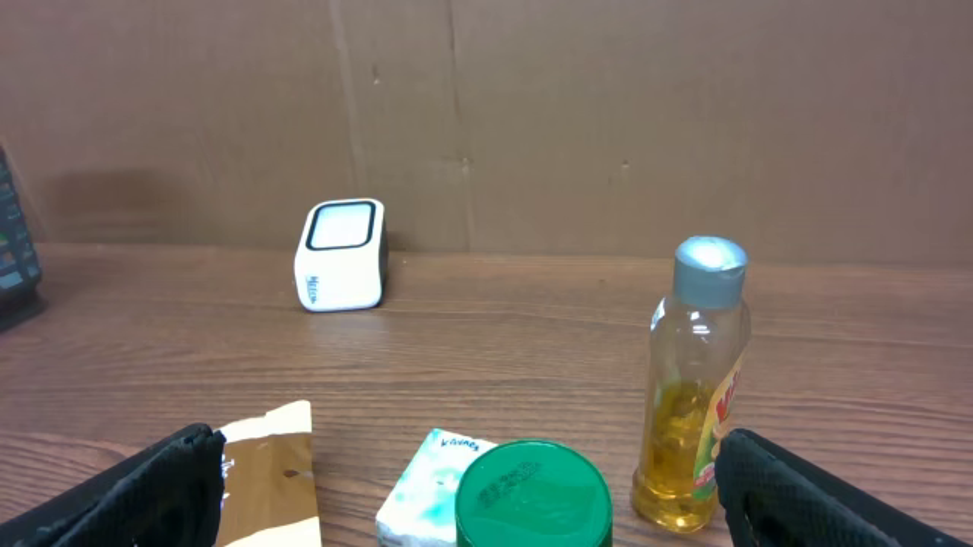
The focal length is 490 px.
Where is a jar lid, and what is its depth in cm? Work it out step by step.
Pixel: (532, 494)
Opposite edges: (456, 493), (608, 493)
Size in pixels = 608 - 456 = 152 px
True size ≈ 6.4 cm
Depth = focal length * true size / size in pixels = 490 * 6.4 / 152 = 20.6 cm
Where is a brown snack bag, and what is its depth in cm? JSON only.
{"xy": [268, 517], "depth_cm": 22.5}
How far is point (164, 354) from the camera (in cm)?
47.9
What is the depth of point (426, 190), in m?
0.636
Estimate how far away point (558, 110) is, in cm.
55.9
